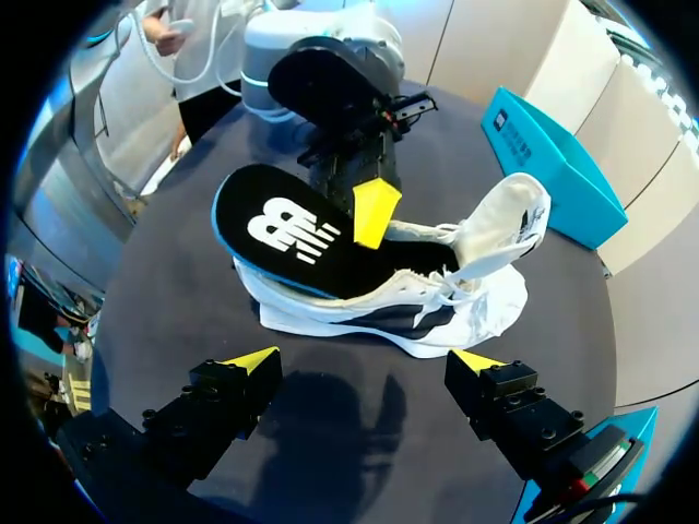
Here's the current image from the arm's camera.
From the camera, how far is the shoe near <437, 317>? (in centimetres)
17.3 centimetres.
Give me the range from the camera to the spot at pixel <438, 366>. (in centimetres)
21.4 centimetres.
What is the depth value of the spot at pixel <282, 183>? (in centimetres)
11.0 centimetres.
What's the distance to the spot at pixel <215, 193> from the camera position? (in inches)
10.7 inches.
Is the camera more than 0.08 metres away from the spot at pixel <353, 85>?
Yes.
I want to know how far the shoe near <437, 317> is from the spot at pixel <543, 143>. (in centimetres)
36.5 centimetres.
